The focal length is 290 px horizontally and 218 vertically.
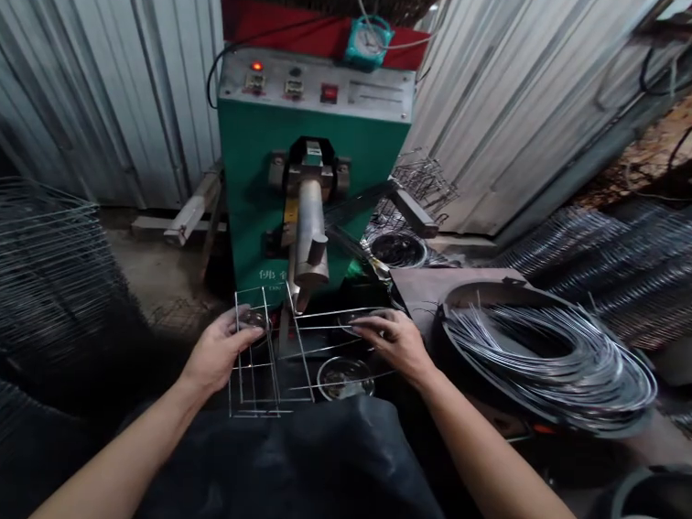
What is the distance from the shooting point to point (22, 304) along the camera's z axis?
0.455 meters

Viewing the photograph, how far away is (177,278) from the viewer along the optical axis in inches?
48.33

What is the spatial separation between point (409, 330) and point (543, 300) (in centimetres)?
59.6

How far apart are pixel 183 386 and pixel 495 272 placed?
0.932 meters

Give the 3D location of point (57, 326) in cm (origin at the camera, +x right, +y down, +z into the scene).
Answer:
(-55.6, 17.1, 52.3)

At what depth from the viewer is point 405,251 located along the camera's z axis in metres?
1.240

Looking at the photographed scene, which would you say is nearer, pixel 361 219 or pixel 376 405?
pixel 376 405

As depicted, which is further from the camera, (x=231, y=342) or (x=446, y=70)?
(x=446, y=70)

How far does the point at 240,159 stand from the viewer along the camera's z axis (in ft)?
1.808

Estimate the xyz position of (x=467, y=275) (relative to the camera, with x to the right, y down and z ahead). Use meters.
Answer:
(0.372, 0.064, 0.936)

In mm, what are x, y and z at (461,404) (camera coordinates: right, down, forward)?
(127, 214, 348)

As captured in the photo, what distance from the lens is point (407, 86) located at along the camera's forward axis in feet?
1.756

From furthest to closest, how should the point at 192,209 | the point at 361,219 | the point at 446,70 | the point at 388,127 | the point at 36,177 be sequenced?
the point at 36,177, the point at 446,70, the point at 361,219, the point at 388,127, the point at 192,209

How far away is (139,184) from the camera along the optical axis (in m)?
1.204

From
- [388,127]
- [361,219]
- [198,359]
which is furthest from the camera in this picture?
[361,219]

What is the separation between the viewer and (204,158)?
112.3cm

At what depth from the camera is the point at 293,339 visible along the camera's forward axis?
987 millimetres

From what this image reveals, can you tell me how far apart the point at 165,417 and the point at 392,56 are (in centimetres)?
77.8

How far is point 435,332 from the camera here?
724 millimetres

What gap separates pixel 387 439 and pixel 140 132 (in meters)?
1.408

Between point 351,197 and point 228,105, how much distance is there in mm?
329

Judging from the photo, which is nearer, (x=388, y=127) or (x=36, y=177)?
(x=388, y=127)

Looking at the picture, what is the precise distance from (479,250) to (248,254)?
151.8cm
